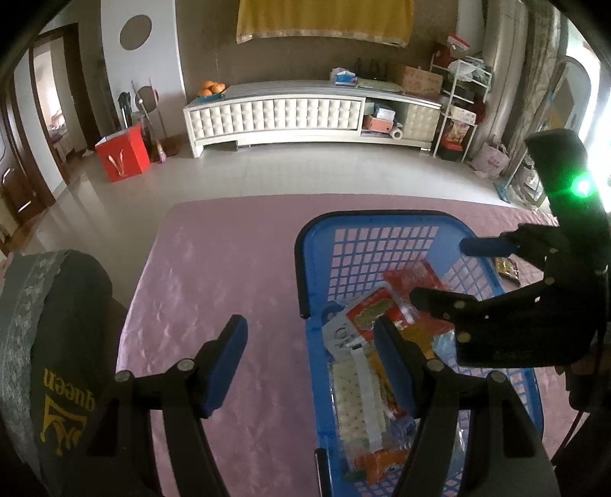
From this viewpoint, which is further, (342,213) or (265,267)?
(265,267)

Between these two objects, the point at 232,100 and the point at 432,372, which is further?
the point at 232,100

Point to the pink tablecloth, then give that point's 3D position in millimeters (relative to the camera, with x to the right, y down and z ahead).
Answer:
(214, 275), at (-133, 27, 311)

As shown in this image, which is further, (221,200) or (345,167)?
(345,167)

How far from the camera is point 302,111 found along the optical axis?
123.9cm

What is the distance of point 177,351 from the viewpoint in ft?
0.790

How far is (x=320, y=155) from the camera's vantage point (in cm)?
137.0

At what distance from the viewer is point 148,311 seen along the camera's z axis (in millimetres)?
269

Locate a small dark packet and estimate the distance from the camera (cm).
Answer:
[506,268], 31.6 cm

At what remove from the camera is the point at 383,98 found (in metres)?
1.175

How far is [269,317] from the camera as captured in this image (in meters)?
0.276

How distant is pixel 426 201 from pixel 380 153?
3.917ft

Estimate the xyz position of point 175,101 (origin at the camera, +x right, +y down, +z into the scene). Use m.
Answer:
(-1.014, -1.177, 1.269)

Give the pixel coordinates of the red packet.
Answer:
(416,277)

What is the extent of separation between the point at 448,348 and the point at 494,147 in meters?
1.932

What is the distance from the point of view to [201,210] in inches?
15.45

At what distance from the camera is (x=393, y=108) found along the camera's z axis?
131.7 cm

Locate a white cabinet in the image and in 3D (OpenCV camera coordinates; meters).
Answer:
(298,115), at (-0.065, -0.875, 1.262)

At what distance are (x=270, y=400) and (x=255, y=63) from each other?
5.979 feet

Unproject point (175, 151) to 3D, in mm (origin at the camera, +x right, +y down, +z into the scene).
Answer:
(-1022, -801, 1443)

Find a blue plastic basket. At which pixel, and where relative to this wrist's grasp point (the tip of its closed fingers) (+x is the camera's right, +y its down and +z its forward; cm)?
(382, 237), offset (7.2, -5.3, 9.0)

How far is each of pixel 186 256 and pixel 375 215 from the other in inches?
11.19
